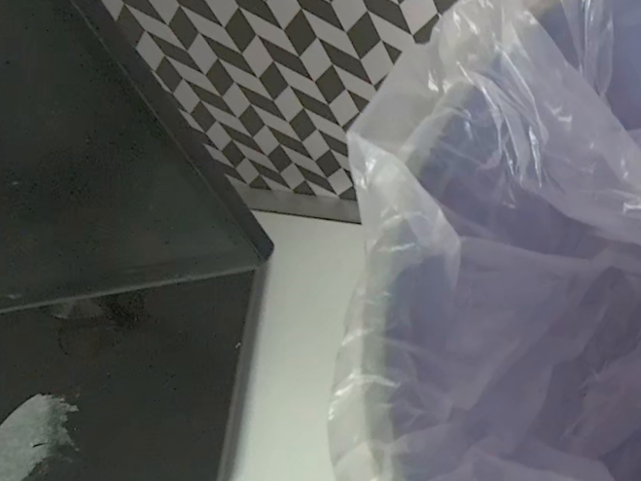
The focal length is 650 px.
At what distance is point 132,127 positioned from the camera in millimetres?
255

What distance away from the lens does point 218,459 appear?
0.494 meters

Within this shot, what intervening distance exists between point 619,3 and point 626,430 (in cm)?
14.9

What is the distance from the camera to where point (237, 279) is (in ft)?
1.944

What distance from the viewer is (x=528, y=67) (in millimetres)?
188

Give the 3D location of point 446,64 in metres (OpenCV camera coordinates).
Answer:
(0.037, -0.048, 0.198)

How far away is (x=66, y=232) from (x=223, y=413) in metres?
0.250

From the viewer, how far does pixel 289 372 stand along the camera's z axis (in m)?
0.522

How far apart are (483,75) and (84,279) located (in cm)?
19.0

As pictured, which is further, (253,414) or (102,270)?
(253,414)

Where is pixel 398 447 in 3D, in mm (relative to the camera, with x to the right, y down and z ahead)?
(15, 39, 133)

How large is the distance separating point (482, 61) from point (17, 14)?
0.134 meters

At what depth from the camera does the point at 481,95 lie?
18.9cm

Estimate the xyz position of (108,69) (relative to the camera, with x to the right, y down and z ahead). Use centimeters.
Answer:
(-5.7, -4.6, 24.3)

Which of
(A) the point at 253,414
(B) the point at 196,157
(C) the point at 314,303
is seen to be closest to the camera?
(B) the point at 196,157

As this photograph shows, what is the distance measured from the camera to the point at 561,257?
0.201 metres

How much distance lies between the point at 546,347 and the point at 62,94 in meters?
0.168

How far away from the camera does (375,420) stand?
0.139 metres

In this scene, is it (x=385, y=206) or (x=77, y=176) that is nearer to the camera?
(x=385, y=206)

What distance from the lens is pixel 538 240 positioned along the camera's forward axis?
19.6 cm

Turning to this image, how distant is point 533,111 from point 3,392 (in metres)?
0.545

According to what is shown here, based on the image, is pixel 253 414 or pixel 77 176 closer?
pixel 77 176

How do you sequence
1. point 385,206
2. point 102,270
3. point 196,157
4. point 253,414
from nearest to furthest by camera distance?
point 385,206 < point 196,157 < point 102,270 < point 253,414
